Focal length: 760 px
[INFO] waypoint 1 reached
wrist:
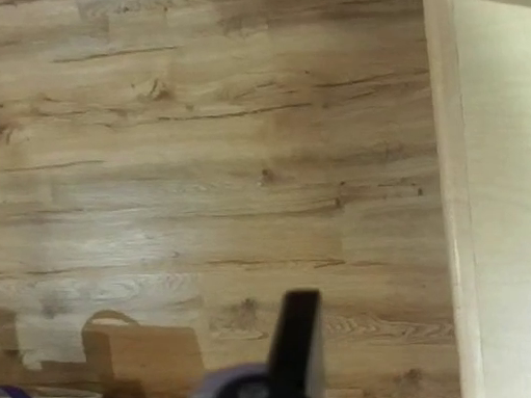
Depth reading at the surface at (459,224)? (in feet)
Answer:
2.0 ft.
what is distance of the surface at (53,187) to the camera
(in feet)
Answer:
5.7 ft.
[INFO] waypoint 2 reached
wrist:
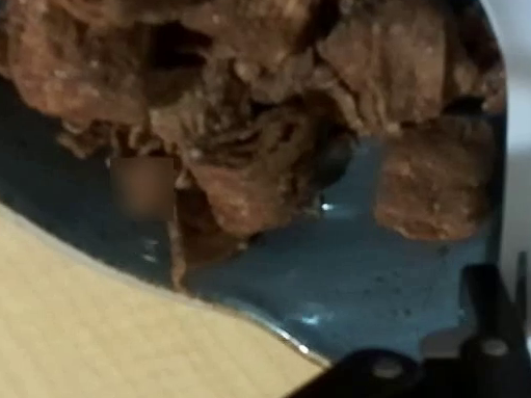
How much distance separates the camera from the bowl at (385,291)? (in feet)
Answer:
0.6 ft.
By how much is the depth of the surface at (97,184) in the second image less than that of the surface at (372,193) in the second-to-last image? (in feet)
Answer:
4.3 ft.
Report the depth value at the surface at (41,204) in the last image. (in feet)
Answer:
0.6 ft.
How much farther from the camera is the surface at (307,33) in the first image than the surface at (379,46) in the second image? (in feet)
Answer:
4.2 ft.
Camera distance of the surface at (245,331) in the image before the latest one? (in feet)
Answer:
5.5 ft.
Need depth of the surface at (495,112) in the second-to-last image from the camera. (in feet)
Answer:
1.9 ft.
